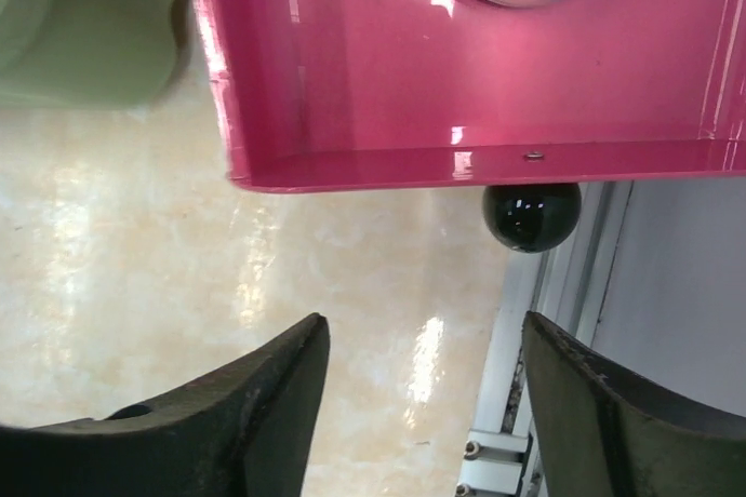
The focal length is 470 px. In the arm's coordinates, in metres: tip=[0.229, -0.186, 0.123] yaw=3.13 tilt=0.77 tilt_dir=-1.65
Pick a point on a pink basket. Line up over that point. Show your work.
Pink basket: at (385, 92)
Going straight down, the gripper lands at: (415, 278)
Error right in the image ≈ -0.013 m
Error up in the image ≈ 0.073 m
Image right, in the arm's axes = (cos(yaw), sin(yaw)) = (cos(3.13), sin(3.13)) = (-1.000, 0.012)
Image up, in the arm's axes = (-sin(yaw), cos(yaw)) = (-0.012, -1.000)
Move = error right * image right + error up * image up = -0.013 * (-1.000, 0.012) + 0.073 * (-0.012, -1.000) = (0.012, -0.073) m
Goal = tip + move = (0.229, -0.186) + (0.012, -0.073) = (0.241, -0.259) m
Length of the move = sqrt(0.012^2 + (-0.073)^2) = 0.074 m
Lined up before the move (within 0.02 m)? 0.074 >= 0.02, so no
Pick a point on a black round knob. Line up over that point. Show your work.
Black round knob: at (531, 213)
Going straight down, the gripper lands at: (415, 278)
Error right in the image ≈ 0.030 m
Error up in the image ≈ 0.035 m
Image right, in the arm's axes = (cos(yaw), sin(yaw)) = (cos(3.13), sin(3.13)) = (-1.000, 0.012)
Image up, in the arm's axes = (-sin(yaw), cos(yaw)) = (-0.012, -1.000)
Move = error right * image right + error up * image up = 0.030 * (-1.000, 0.012) + 0.035 * (-0.012, -1.000) = (-0.030, -0.035) m
Goal = tip + move = (0.229, -0.186) + (-0.030, -0.035) = (0.199, -0.221) m
Length of the move = sqrt((-0.030)^2 + (-0.035)^2) = 0.046 m
Lined up before the move (within 0.02 m)? 0.046 >= 0.02, so no
